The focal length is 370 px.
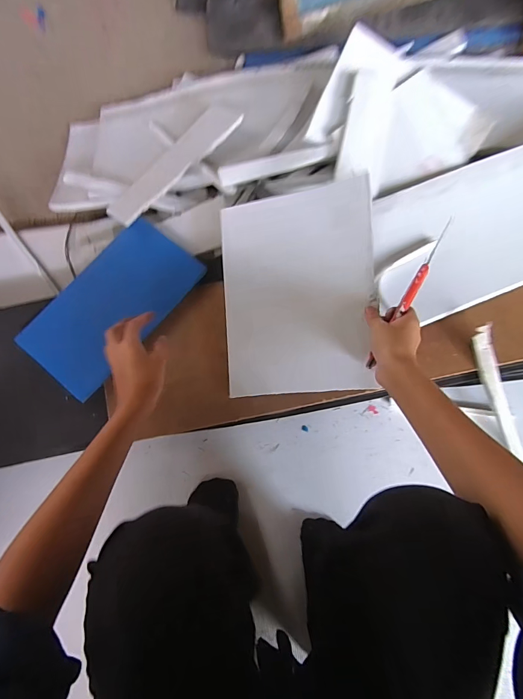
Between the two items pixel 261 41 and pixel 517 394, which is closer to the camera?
pixel 517 394

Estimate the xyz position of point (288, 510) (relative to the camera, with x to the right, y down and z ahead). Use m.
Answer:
(0.040, 0.262, 0.580)

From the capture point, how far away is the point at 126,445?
1.169 ft

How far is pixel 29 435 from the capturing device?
54.8 cm

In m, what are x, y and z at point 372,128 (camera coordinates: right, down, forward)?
(0.162, -0.329, 0.616)

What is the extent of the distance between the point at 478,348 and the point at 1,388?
0.726 metres

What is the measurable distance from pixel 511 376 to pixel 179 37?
3.231 ft

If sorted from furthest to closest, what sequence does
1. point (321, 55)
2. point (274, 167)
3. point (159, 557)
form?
point (321, 55) > point (274, 167) > point (159, 557)

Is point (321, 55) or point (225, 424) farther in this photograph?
point (321, 55)

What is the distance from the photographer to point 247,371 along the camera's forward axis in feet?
1.808

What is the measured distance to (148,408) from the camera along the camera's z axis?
15.12 inches

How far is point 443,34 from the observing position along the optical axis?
869mm

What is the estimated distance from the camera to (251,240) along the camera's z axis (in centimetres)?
55.6

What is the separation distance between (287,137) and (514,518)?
2.085 feet

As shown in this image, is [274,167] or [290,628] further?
[274,167]

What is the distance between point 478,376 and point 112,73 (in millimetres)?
951

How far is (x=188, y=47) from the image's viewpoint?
2.854ft

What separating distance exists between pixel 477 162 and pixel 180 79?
1.939ft

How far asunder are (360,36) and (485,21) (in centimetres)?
45.6

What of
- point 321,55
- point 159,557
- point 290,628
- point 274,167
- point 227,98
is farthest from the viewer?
point 321,55

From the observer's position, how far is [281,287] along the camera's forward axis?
0.546m

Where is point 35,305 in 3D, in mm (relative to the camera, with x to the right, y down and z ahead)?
(-368, -66, 573)

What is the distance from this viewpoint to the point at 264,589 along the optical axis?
1.766 feet
